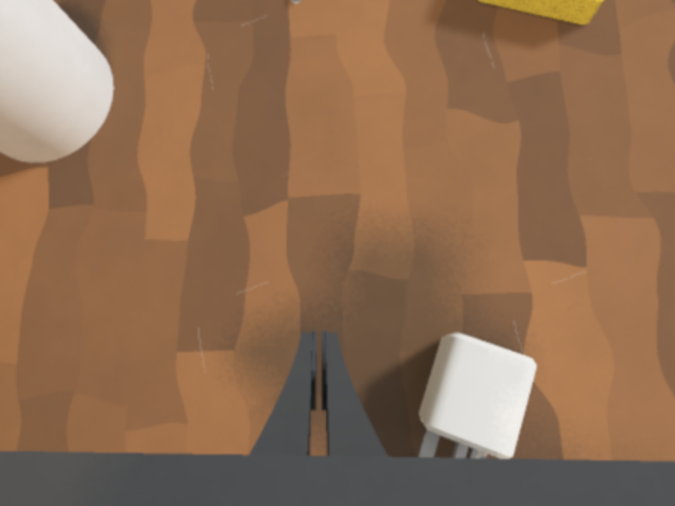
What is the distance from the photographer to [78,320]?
0.977 ft

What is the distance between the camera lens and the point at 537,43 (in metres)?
0.308

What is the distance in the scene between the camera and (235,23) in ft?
1.062

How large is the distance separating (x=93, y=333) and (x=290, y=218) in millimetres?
125

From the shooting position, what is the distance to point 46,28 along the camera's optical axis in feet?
0.829

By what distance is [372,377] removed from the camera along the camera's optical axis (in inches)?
11.12

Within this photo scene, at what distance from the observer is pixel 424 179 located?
298 millimetres

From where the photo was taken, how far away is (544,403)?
27.5 cm

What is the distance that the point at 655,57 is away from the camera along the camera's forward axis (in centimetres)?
30.1

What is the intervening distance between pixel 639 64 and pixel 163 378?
309 mm

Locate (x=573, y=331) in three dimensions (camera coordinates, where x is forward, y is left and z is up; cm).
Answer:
(28.0, -11.6, -3.8)

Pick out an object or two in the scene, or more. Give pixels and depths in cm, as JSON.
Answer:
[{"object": "plug", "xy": [476, 398], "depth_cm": 23.7}]

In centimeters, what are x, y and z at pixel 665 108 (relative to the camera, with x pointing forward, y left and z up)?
(29.6, -17.4, 7.8)
